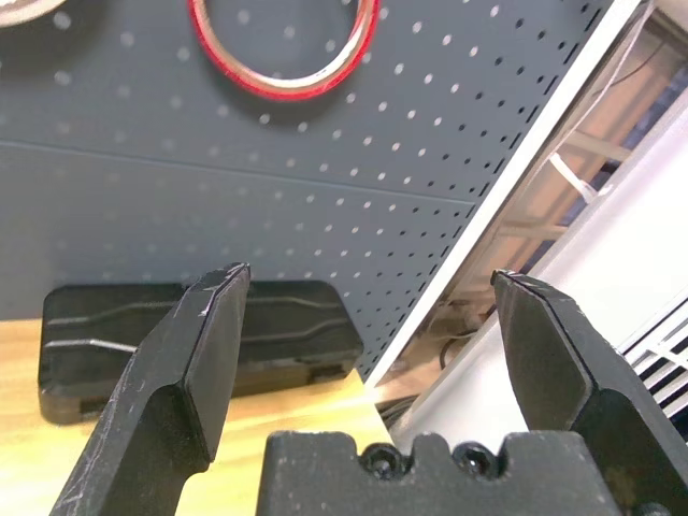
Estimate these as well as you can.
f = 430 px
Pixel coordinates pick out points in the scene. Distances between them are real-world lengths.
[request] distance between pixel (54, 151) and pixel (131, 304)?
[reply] 10.1 cm
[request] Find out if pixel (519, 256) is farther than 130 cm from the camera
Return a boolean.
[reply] false
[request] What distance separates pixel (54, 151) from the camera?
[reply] 21.6 cm
